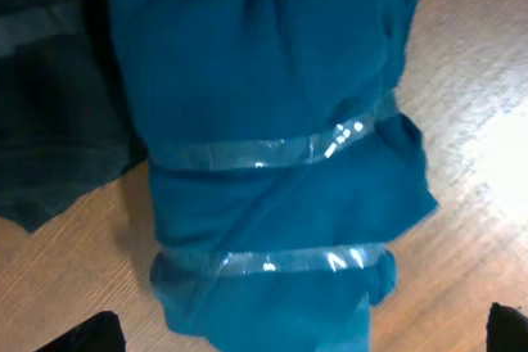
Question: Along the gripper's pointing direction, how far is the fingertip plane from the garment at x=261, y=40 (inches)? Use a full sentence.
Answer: Ignoring sideways offset, the garment at x=261, y=40 is ahead of the fingertips along the gripper's pointing direction by 3.4 inches.

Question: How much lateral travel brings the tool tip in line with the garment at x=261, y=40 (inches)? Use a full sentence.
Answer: The left-right offset of the garment at x=261, y=40 with respect to the end effector is 0.4 inches left.

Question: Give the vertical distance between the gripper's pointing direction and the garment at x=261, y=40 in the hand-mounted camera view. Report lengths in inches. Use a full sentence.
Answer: In the gripper frame, the vertical correction needed to align with the garment at x=261, y=40 is 2.2 inches up.

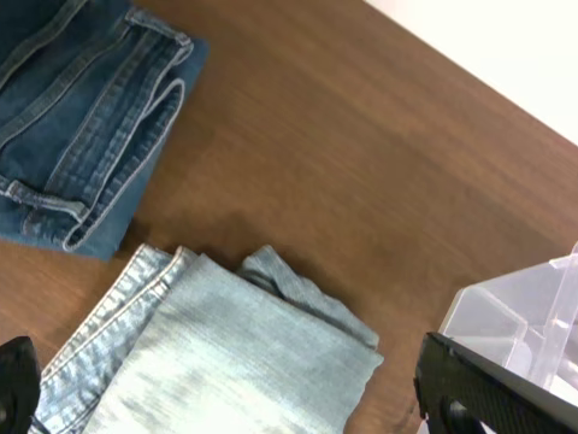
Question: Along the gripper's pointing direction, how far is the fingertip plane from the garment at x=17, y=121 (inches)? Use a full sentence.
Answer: Ignoring sideways offset, the garment at x=17, y=121 is ahead of the fingertips along the gripper's pointing direction by 9.4 inches.

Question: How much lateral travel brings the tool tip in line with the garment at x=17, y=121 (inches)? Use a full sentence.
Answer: The left-right offset of the garment at x=17, y=121 with respect to the end effector is 6.6 inches left.

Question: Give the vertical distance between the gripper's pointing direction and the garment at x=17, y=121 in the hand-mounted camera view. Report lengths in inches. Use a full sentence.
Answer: In the gripper frame, the vertical correction needed to align with the garment at x=17, y=121 is 0.2 inches up.

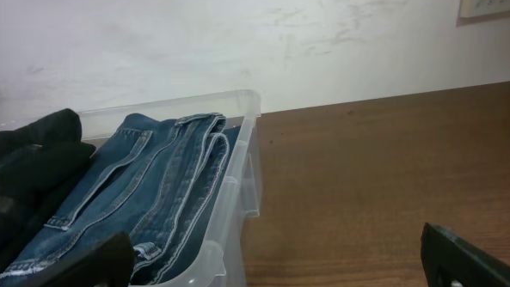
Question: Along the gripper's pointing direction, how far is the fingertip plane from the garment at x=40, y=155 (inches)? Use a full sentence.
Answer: Ignoring sideways offset, the garment at x=40, y=155 is ahead of the fingertips along the gripper's pointing direction by 7.1 inches.

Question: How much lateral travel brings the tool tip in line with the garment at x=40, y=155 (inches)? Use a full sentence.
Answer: The left-right offset of the garment at x=40, y=155 with respect to the end effector is 9.2 inches left.

